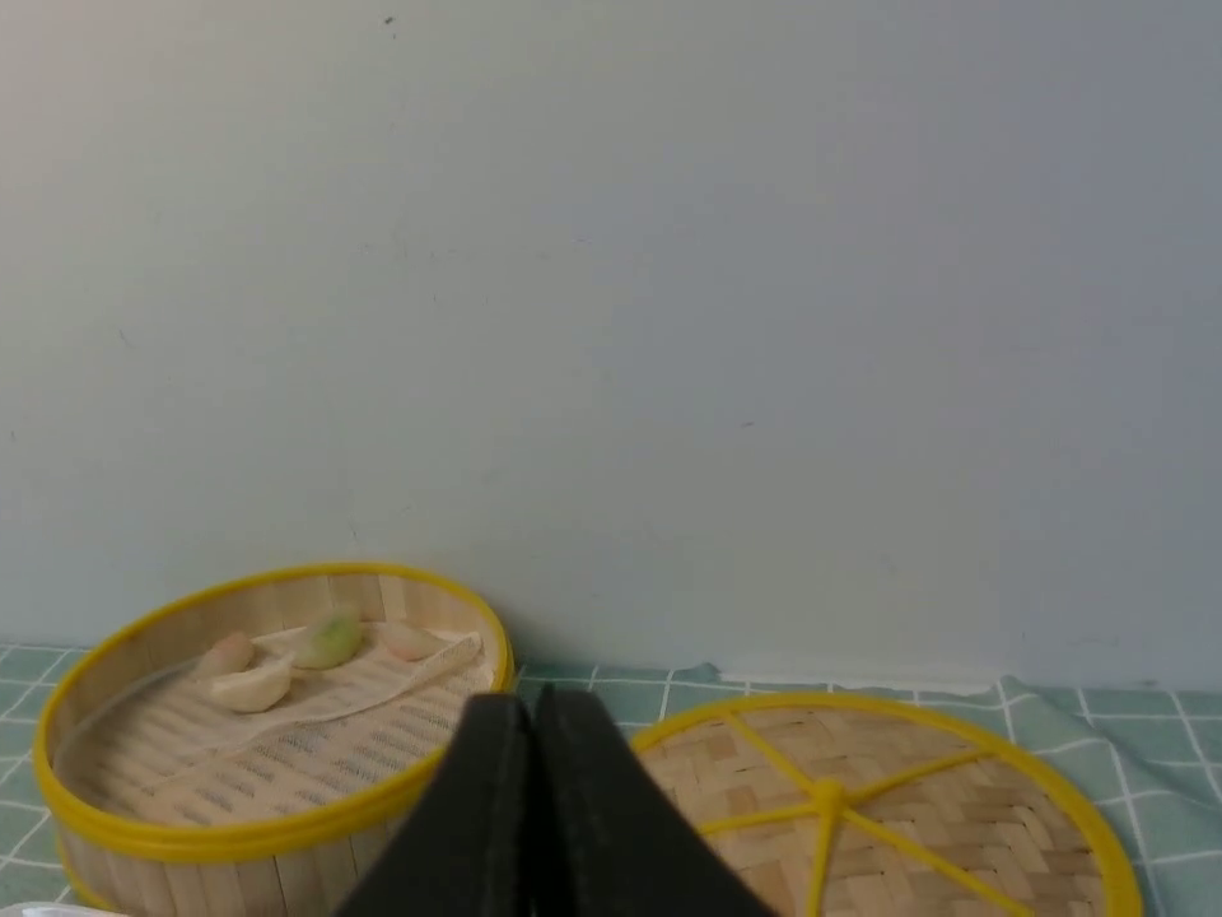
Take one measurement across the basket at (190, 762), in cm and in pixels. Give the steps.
Physical size ≈ 23.6 cm
Edges: (50, 810), (508, 684)
Size in pixels = √((508 - 50)² + (810 - 684)²) = 475 px
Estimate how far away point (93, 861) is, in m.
0.565
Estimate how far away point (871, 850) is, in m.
0.514
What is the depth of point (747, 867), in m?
0.520
